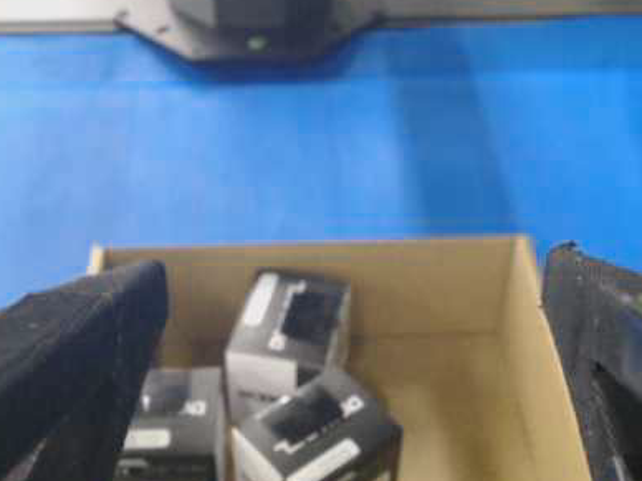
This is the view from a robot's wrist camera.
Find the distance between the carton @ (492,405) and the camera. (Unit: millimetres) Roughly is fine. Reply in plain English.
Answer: About 539 millimeters from the camera.
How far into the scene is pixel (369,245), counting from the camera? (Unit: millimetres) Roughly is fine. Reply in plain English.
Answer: The depth is 531 millimeters.
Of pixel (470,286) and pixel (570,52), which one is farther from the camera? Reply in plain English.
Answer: Probably pixel (570,52).
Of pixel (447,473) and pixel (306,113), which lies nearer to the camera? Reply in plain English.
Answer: I'd say pixel (447,473).
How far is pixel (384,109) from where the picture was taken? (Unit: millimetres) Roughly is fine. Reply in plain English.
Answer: The camera is 735 millimeters from pixel (384,109).
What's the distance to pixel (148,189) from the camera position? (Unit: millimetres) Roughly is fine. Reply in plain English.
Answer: The depth is 664 millimeters.
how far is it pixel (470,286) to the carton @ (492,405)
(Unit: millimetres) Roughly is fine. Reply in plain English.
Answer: I get 61 millimeters.
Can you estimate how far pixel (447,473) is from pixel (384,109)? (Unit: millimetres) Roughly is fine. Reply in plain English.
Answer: Best guess: 303 millimeters.
